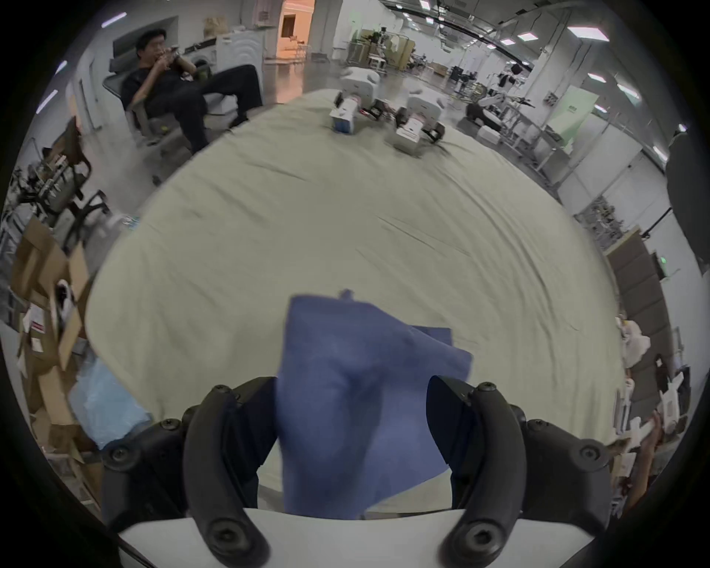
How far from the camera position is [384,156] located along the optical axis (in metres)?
0.380

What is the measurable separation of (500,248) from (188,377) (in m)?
0.504

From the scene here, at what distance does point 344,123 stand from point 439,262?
0.388 m

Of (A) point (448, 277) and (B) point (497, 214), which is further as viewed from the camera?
(B) point (497, 214)

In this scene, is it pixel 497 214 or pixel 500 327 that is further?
pixel 497 214

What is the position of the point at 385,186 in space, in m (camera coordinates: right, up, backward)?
(0.051, 0.168, -0.332)

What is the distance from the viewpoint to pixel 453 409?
7.9 cm

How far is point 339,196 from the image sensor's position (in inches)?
11.82

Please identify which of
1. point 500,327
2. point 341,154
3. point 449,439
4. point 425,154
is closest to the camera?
point 449,439

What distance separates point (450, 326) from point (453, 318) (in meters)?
0.013

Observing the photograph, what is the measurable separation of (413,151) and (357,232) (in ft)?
1.031

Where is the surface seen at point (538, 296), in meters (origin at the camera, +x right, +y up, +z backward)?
(0.347, -0.021, -0.298)

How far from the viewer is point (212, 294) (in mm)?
210

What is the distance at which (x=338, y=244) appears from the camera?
0.861 feet

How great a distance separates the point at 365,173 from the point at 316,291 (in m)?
0.241

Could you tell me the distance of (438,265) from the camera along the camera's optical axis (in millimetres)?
275

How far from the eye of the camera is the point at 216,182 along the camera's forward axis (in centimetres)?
28.6

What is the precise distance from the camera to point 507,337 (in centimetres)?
24.6

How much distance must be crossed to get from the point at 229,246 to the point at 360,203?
0.644 ft

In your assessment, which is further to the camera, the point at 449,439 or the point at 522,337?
the point at 522,337

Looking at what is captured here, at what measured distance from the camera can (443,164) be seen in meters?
0.422

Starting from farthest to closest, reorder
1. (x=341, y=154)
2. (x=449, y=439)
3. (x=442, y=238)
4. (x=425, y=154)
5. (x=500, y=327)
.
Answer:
(x=425, y=154) > (x=341, y=154) > (x=442, y=238) > (x=500, y=327) > (x=449, y=439)

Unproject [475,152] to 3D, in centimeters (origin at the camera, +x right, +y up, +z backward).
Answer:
(40.3, 44.6, -53.7)
